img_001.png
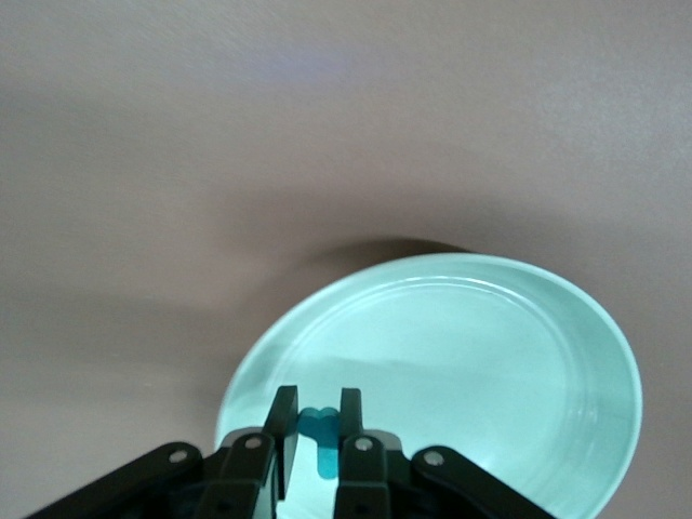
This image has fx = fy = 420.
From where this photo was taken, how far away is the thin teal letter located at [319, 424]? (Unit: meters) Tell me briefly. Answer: 0.139 metres.
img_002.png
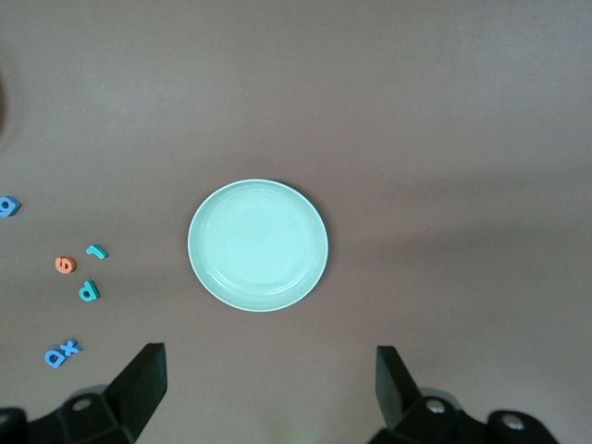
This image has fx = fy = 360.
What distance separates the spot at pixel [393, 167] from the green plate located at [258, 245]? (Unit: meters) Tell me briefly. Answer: I get 0.223 metres.
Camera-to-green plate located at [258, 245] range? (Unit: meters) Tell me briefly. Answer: That's 0.530 metres.
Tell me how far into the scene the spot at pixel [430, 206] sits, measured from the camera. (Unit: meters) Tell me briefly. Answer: Around 0.509 metres.
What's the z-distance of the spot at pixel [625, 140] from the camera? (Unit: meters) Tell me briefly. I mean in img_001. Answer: The camera is 0.179 metres from the spot at pixel [625, 140].
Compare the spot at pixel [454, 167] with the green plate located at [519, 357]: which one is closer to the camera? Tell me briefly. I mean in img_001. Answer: The spot at pixel [454, 167] is in front.
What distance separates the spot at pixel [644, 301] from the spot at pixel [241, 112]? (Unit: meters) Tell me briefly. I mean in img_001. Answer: Close to 0.208 metres.
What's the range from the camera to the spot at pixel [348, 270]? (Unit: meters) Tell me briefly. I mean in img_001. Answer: Maybe 0.191 metres.
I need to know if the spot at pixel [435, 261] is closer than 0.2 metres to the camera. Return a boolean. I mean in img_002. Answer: False
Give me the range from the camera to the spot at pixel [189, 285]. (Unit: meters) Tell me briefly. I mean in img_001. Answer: Depth: 0.190 metres.
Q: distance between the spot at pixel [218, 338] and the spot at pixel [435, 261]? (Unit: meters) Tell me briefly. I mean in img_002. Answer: Best guess: 0.360 metres.
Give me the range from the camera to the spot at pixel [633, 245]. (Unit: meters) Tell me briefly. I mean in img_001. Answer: Looks like 0.194 metres.
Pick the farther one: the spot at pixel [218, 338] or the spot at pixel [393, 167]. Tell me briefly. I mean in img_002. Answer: The spot at pixel [218, 338], it's more distant.
